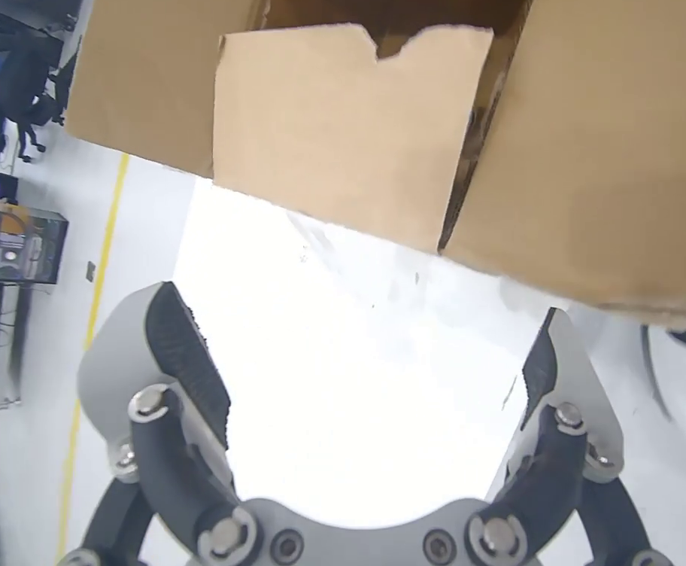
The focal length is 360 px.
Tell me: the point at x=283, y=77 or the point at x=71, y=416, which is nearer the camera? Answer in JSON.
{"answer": "point at x=283, y=77"}

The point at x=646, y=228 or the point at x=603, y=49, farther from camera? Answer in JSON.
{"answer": "point at x=603, y=49"}

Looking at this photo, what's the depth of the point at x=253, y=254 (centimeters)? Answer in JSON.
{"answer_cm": 53.6}

